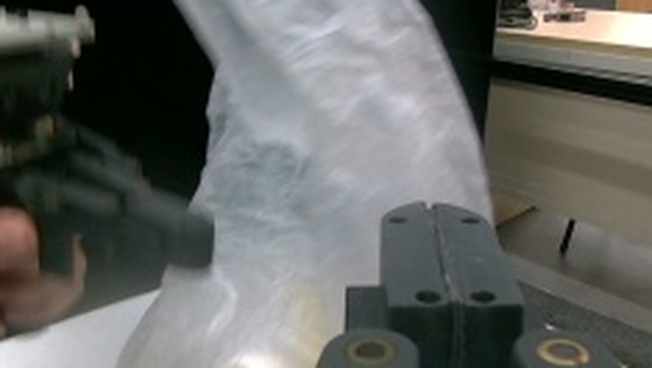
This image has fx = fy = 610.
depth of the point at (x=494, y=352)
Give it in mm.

77

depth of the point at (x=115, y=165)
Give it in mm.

337

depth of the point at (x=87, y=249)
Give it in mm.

310

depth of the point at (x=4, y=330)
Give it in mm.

342

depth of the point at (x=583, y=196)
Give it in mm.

1596

